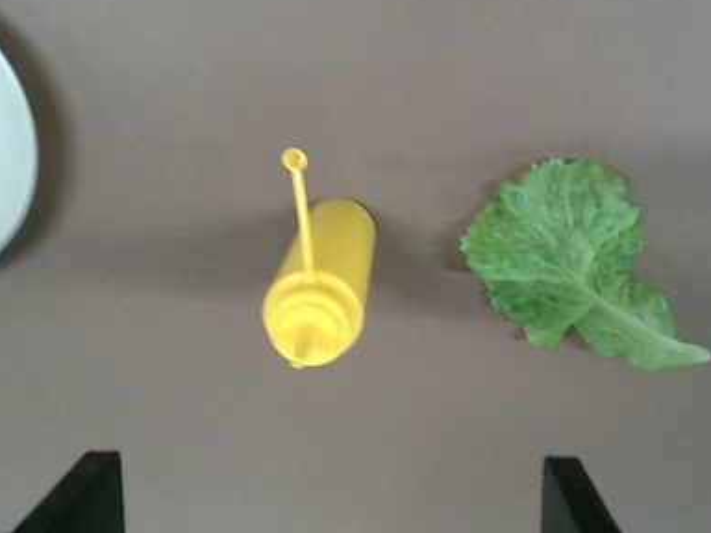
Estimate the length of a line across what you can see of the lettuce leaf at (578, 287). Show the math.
Real size ≈ 13.3 cm
Endpoints: (524, 176), (612, 356)
Apparent size = sqrt((612 - 524)^2 + (356 - 176)^2) = 200 px
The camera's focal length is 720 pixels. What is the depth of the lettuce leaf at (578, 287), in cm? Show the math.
Depth = focal length * real size / apparent size = 720 * 13.3 / 200 = 47.9 cm
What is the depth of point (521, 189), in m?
0.449
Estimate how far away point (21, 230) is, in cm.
48.1
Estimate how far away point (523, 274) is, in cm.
45.1
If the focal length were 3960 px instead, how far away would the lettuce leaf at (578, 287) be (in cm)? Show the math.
Depth = focal length * real size / apparent size = 3960 * 13.3 / 200 = 263.3 cm
